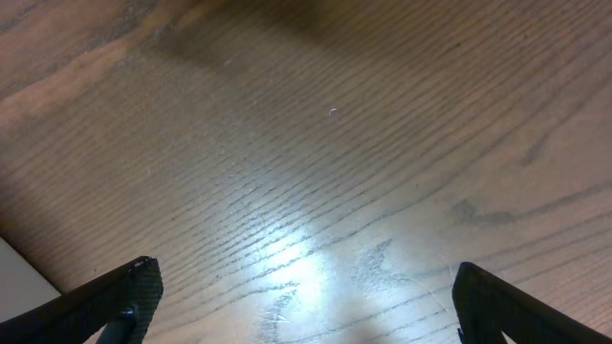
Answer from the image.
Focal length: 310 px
the surface at (194,181) camera range = 19.9 cm
measured depth of the surface at (518,172) = 20.4 cm
camera-to-surface at (134,75) distance = 18.0 cm
the surface at (86,212)–the surface at (518,172) distance = 28.7 cm
depth to the surface at (286,32) = 17.6 cm
point-to-point distance the surface at (194,181)–the surface at (134,75) = 7.1 cm
3D dist the surface at (272,56) to the surface at (19,126) = 15.9 cm
